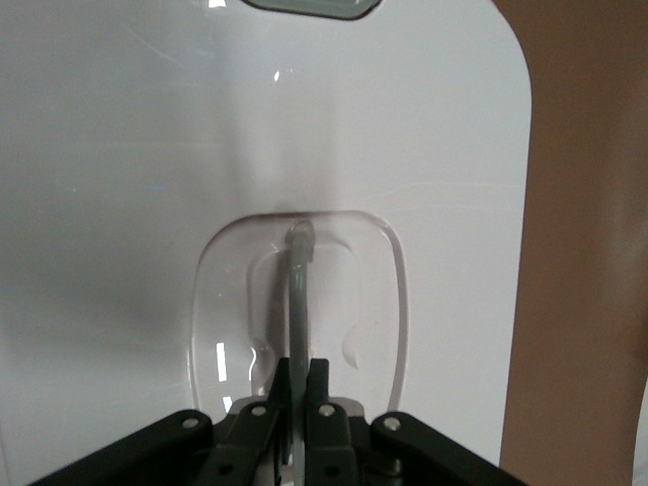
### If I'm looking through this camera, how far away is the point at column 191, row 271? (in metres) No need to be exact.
0.17m

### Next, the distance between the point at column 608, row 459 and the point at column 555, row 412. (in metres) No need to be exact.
0.14m

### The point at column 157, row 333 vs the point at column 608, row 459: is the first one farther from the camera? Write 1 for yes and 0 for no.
0

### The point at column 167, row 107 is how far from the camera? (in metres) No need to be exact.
0.15m

